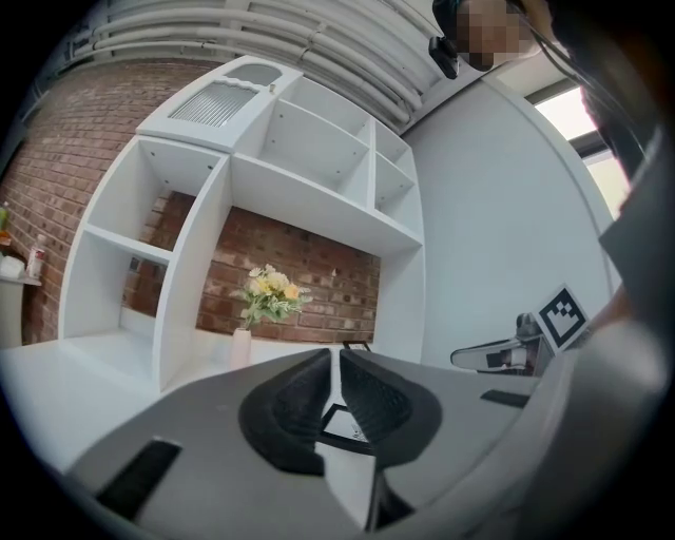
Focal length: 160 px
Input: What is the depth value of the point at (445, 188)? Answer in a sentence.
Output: In this image, the depth of the point at (445, 188) is roughly 840 millimetres.
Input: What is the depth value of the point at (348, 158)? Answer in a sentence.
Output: In this image, the depth of the point at (348, 158) is roughly 581 millimetres.
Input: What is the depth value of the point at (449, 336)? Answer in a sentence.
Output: In this image, the depth of the point at (449, 336) is roughly 649 millimetres.
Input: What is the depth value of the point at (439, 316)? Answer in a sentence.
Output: In this image, the depth of the point at (439, 316) is roughly 727 millimetres.
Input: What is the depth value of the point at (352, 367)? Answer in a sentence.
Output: In this image, the depth of the point at (352, 367) is roughly 89 millimetres.
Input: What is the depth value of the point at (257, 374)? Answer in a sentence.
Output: In this image, the depth of the point at (257, 374) is roughly 64 millimetres.
